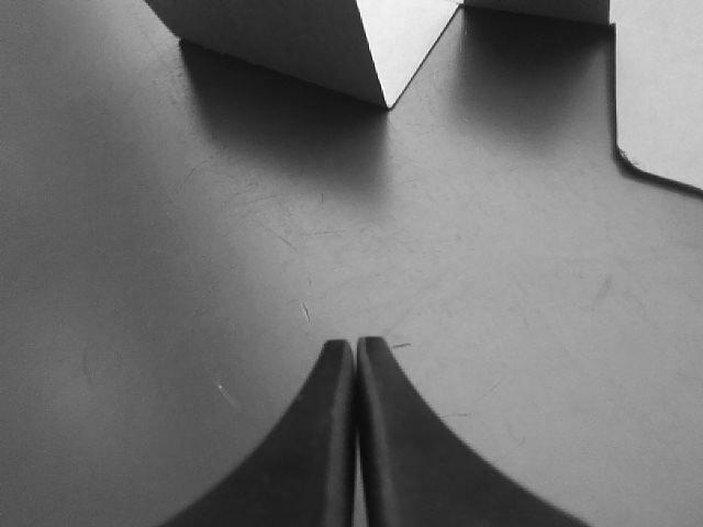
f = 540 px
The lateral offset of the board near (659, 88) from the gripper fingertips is nineteen centimetres right.
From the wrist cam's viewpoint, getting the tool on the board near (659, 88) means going up.
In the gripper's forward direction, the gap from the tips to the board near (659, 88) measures twenty-three centimetres.
